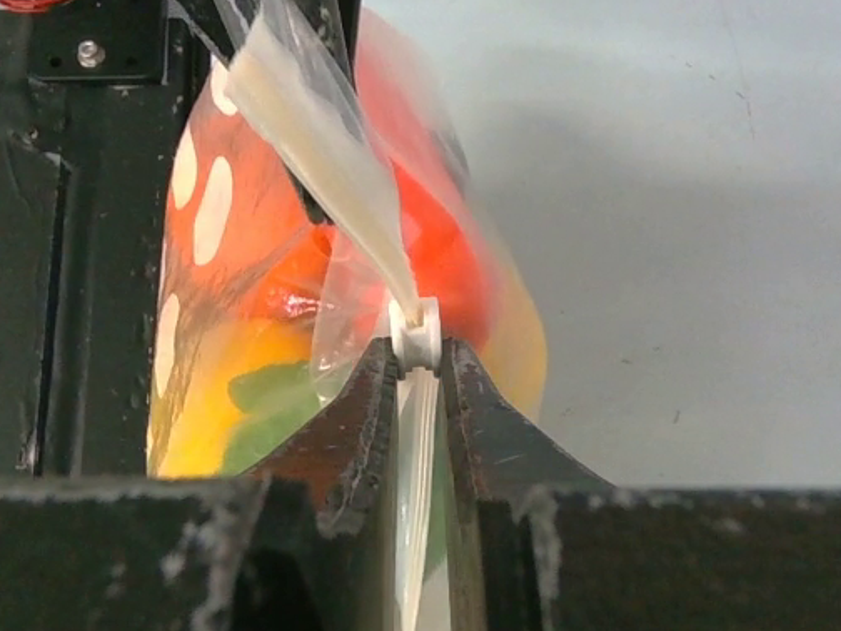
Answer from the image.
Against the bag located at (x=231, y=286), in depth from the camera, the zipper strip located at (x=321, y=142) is closer.
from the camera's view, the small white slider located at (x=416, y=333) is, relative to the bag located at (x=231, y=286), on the right.
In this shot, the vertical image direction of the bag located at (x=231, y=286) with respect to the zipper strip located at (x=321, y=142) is down.
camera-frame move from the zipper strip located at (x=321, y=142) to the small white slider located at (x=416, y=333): 1.5 cm right, 3.3 cm down and 2.9 cm forward
